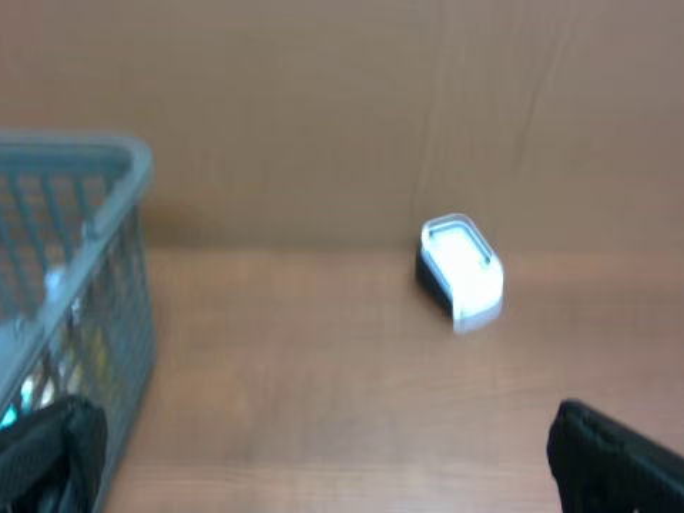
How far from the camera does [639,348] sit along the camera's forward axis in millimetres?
651

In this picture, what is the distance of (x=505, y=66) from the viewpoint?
62.2cm

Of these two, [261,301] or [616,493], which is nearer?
[616,493]

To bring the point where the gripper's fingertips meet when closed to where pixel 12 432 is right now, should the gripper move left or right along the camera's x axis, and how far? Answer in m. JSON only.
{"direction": "left", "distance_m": 0.048}

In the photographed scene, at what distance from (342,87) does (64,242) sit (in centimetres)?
40.2

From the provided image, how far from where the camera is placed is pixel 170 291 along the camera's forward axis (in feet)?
2.267

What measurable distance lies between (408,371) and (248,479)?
0.774 ft

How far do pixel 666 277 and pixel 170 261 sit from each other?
0.811 metres

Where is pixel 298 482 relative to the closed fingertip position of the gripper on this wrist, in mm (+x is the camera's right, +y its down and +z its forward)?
(-40, 202, 384)

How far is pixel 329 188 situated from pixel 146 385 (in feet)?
1.269

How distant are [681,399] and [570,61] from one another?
451 millimetres

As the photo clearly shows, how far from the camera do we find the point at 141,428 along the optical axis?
0.514 m

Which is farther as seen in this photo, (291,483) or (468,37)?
(468,37)

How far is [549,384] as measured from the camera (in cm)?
59.7

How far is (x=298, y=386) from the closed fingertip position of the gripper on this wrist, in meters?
0.495

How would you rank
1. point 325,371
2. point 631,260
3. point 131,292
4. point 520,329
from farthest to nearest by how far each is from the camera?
point 631,260
point 520,329
point 325,371
point 131,292

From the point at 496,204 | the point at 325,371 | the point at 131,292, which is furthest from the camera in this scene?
the point at 496,204

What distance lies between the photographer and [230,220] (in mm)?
761

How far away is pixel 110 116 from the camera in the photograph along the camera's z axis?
2.114ft

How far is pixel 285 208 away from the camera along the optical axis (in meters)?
0.750

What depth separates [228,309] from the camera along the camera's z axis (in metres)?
0.668

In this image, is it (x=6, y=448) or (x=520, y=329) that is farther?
(x=520, y=329)

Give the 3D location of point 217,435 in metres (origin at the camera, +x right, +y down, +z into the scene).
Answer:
(-0.141, 0.202, 0.514)

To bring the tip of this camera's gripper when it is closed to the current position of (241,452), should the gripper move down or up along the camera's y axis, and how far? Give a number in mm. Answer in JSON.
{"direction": "down", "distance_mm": 181}

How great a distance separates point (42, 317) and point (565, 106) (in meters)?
0.675

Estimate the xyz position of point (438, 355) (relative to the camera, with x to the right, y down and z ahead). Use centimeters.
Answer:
(12.7, 13.2, 62.2)

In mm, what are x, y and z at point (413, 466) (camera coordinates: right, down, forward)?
(77, 226, 500)
